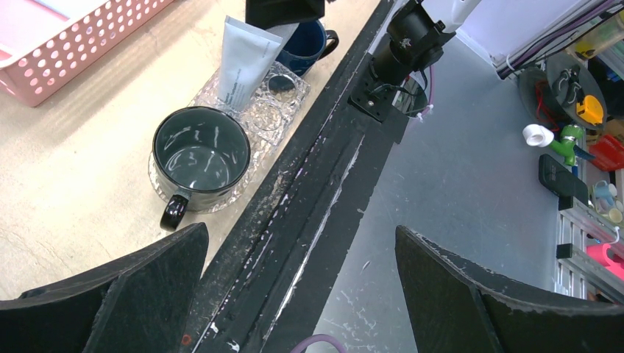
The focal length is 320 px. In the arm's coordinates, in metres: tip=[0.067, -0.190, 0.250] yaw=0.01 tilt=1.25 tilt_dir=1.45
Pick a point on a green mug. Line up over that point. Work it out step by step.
Green mug: pixel (200, 151)
Where the gripper would land: (223, 275)
Error right in the image ≈ -0.046 m
Error up in the image ≈ 0.136 m
Image right, in the arm's axes = (cos(yaw), sin(yaw)) = (cos(0.01), sin(0.01)) = (1.000, 0.010)
Image up, in the arm's axes = (-sin(yaw), cos(yaw)) = (-0.010, 1.000)
Move = error right × image right + error up × image up = -0.046 × (1.000, 0.010) + 0.136 × (-0.010, 1.000) = (-0.047, 0.136) m
Target = tip + move = (0.067, -0.190) + (-0.047, 0.136) = (0.020, -0.054) m
Length of the move = √((-0.047)² + 0.136²) = 0.144 m
Lined up before the move (within 0.02 m)? 0.144 ≥ 0.02, so no
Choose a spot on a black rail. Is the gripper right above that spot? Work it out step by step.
Black rail: pixel (302, 228)
Where the gripper would land: (223, 275)
Error right in the image ≈ 0.092 m
Error up in the image ≈ 0.062 m
Image right, in the arm's axes = (cos(yaw), sin(yaw)) = (cos(0.01), sin(0.01)) = (1.000, 0.010)
Image up, in the arm's axes = (-sin(yaw), cos(yaw)) = (-0.010, 1.000)
Move = error right × image right + error up × image up = 0.092 × (1.000, 0.010) + 0.062 × (-0.010, 1.000) = (0.091, 0.063) m
Target = tip + move = (0.067, -0.190) + (0.091, 0.063) = (0.158, -0.127) m
Length of the move = √(0.091² + 0.063²) = 0.111 m
Lined up (within 0.02 m)? 0.111 ≥ 0.02, so no
